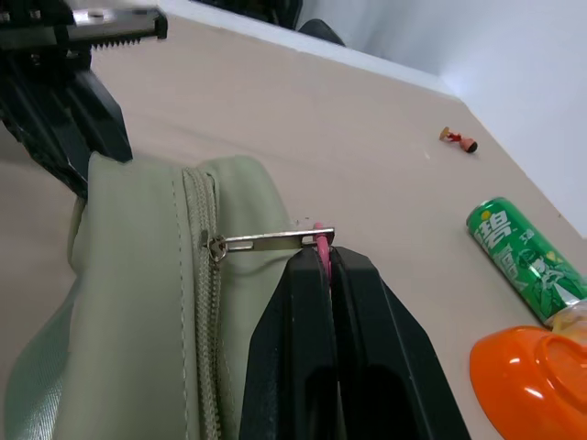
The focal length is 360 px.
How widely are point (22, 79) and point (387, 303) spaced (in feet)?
0.523

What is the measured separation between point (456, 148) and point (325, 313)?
64.3 cm

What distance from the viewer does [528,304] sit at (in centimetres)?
38.0

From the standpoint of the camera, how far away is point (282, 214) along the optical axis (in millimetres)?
131

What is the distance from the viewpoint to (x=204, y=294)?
9.4 cm

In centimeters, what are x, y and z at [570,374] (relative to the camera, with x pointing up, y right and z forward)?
(-11.7, 21.2, 27.2)

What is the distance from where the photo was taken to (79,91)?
0.500 feet

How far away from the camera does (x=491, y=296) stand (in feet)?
1.251

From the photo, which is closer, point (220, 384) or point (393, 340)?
point (393, 340)

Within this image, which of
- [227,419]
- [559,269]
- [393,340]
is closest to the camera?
[393,340]

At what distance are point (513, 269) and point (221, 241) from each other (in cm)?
38.5

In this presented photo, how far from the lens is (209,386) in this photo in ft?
0.284

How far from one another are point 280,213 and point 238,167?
0.106ft

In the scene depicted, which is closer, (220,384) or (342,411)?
(342,411)

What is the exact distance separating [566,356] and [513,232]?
0.147 meters

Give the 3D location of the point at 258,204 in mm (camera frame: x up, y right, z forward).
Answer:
(5, -11, 130)

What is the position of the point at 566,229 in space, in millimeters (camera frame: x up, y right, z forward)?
(-15, 415, 540)

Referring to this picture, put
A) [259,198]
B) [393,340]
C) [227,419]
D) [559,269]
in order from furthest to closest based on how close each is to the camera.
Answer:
[559,269]
[259,198]
[227,419]
[393,340]

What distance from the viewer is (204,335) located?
0.085 metres

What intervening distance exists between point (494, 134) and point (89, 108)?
766 millimetres

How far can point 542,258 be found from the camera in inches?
14.58

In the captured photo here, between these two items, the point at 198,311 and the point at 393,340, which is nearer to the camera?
the point at 393,340

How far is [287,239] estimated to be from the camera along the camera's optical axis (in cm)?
10.5
